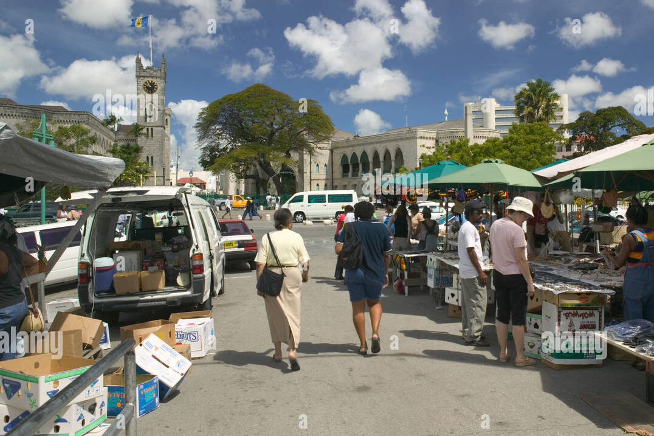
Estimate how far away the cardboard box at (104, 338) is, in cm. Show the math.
Edge pixels: (102, 322), (106, 349)
Real size ≈ 33.8 cm
Size in the image = √((106 - 102)² + (349 - 322)²) = 27 px
Focal length ≈ 500 px
Depth = focal length × real size / size in the image = 500 × 33.8 / 27 = 625.9 cm
